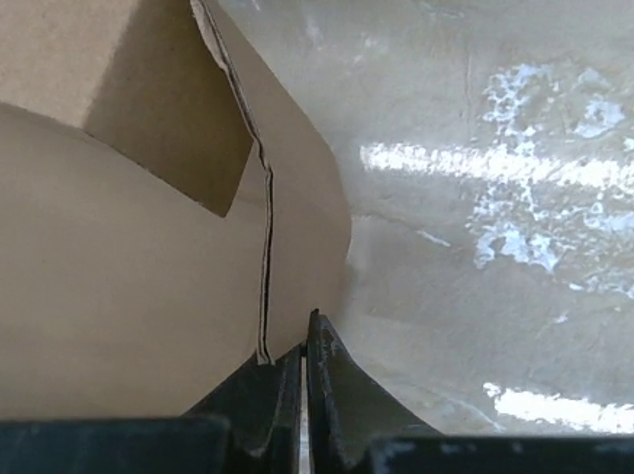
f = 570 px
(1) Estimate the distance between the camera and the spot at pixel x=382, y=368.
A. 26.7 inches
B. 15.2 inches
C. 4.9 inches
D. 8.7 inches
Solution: D. 8.7 inches
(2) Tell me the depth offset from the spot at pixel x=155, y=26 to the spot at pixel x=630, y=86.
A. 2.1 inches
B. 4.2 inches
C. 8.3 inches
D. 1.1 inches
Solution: B. 4.2 inches
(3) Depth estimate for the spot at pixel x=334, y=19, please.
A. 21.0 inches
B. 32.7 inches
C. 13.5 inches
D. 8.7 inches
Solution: D. 8.7 inches
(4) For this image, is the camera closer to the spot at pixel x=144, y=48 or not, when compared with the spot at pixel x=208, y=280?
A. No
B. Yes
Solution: B. Yes
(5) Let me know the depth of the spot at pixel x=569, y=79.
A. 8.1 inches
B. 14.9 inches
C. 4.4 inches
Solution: A. 8.1 inches
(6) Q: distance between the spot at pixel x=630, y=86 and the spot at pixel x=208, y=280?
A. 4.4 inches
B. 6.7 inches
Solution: B. 6.7 inches
